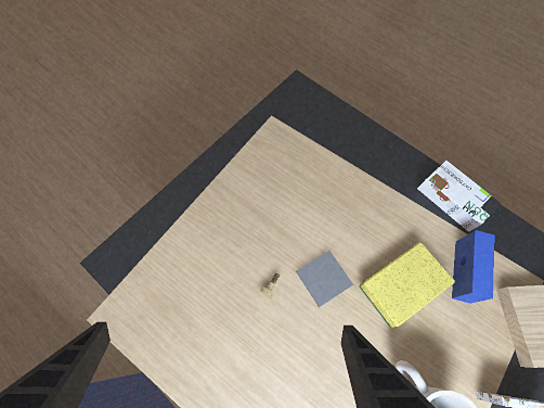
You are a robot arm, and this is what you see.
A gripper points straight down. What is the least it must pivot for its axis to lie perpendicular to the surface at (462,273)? 90°.
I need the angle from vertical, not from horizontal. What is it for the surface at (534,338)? 90°.
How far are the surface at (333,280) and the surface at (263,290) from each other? 10.1cm.
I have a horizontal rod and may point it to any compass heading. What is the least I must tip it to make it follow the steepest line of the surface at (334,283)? 0°.
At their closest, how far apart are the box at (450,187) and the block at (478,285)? 2.1cm.
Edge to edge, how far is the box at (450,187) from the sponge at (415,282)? 8.3cm.
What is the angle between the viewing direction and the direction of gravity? 23°.
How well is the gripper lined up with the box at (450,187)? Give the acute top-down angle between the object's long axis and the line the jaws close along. 48°.
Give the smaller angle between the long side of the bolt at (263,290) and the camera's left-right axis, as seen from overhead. 59°.
